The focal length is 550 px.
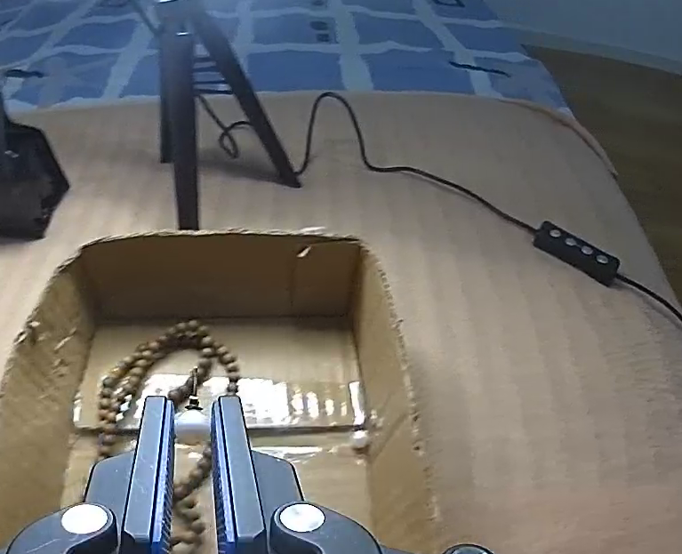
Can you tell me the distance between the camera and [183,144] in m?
0.343

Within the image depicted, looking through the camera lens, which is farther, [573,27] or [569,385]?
[573,27]

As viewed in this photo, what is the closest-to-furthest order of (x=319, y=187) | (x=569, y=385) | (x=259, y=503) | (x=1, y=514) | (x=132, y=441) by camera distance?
(x=259, y=503) → (x=1, y=514) → (x=132, y=441) → (x=569, y=385) → (x=319, y=187)

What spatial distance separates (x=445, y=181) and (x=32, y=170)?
0.323 m

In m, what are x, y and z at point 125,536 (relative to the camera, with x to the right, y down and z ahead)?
(-0.030, 0.039, 0.070)

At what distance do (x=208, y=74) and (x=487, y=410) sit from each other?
499 mm

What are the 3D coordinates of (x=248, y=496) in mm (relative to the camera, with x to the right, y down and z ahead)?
(-14, 36, 84)

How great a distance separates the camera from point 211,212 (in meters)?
0.407

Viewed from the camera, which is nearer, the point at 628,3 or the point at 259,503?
the point at 259,503

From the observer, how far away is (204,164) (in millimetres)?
451

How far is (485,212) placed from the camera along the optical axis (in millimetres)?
425

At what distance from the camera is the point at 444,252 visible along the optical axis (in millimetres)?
388

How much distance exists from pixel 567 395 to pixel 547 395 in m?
0.015

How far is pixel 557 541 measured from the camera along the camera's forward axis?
0.245 metres

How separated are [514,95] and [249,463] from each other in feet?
1.970

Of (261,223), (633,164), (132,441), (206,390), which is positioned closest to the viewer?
(132,441)

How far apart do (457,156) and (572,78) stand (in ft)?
4.073

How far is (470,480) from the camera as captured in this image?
26.7 cm

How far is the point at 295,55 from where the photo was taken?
0.651m

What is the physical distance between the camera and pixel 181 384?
0.929 ft

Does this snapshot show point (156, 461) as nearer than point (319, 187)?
Yes

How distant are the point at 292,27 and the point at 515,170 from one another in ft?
1.392

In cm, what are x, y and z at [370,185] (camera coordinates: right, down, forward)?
(2.5, -7.3, 44.1)
